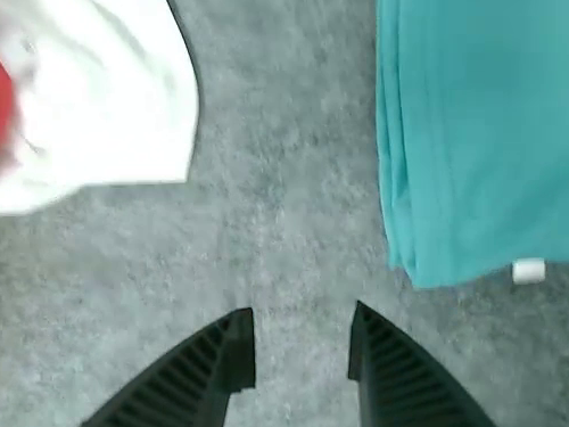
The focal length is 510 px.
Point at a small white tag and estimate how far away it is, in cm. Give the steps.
Location: (528, 271)
Opposite edges: (512, 271), (545, 271)
Size in the image = 545 − 512 = 33 px
Real size ≈ 1.5 cm
Depth = focal length × real size ÷ size in the image = 510 × 1.5 ÷ 33 = 23.2 cm
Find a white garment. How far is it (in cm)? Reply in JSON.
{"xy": [91, 47], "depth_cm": 22.9}
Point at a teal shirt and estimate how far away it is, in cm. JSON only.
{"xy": [513, 120], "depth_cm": 23.4}
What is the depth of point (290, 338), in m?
0.255
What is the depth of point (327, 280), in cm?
25.0
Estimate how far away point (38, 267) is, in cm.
26.0
